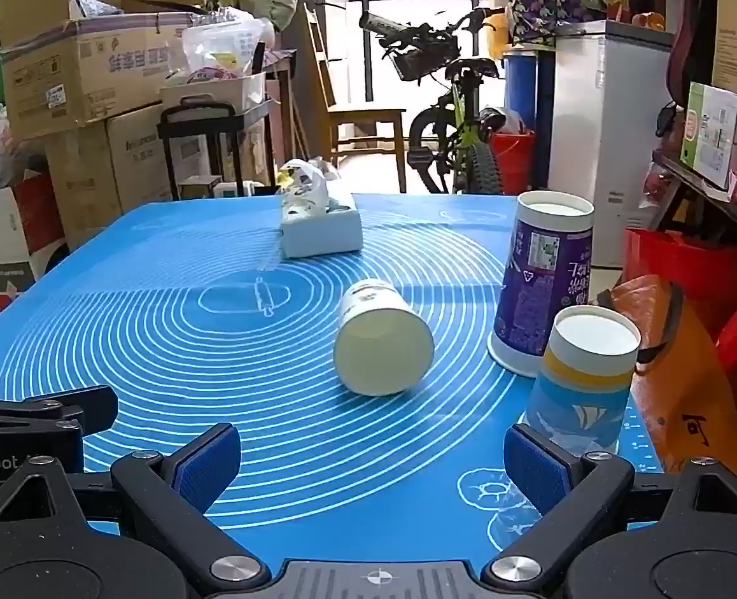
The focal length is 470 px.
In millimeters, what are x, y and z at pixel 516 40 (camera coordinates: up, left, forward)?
(1104, -615, 1737)

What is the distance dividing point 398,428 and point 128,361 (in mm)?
243

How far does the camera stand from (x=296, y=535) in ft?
0.75

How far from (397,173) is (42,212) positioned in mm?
1469

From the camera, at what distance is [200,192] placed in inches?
40.67

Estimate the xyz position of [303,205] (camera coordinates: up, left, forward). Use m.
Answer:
(0.107, 0.073, 0.530)

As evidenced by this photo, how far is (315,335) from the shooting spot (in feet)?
1.31

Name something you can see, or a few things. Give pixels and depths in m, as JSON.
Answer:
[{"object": "blue-and-yellow cup", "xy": [585, 380], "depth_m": 0.227}, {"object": "blue baking mat", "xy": [177, 333], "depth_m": 0.410}, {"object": "tall purple cup", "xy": [545, 282], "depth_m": 0.305}]

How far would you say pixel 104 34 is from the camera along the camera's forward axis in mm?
764

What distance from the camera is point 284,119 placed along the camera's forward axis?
1.93 meters

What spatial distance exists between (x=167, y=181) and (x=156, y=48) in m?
0.33

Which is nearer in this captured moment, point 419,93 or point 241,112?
point 241,112

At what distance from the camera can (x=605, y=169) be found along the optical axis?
130.1cm

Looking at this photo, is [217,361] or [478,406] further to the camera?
[217,361]

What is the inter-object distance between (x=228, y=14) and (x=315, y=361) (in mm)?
1209

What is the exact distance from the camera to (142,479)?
0.08 metres

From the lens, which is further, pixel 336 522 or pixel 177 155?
pixel 177 155

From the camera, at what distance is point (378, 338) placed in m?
0.31
